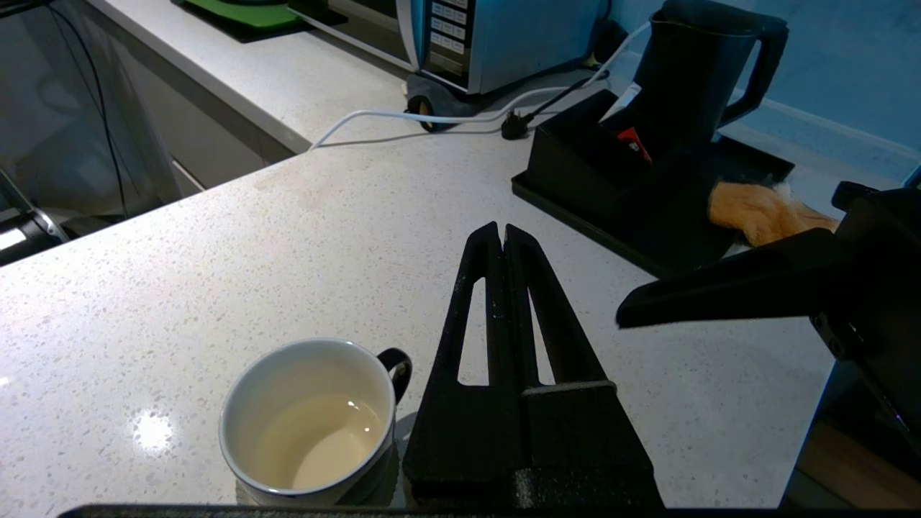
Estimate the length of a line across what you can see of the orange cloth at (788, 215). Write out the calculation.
Real span ≈ 14.9 cm
Endpoints: (708, 212), (833, 218)
Span in pixels = sqrt((833 - 708)^2 + (218 - 212)^2) = 125 px
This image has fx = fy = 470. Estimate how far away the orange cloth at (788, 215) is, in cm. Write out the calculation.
Depth = focal length * real span / span in pixels = 470 * 14.9 / 125 = 56.0 cm
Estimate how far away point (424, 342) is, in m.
0.40
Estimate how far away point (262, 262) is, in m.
0.45
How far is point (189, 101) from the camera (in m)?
0.94
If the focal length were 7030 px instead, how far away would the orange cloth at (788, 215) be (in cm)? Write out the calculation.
Depth = focal length * real span / span in pixels = 7030 * 14.9 / 125 = 838.0 cm
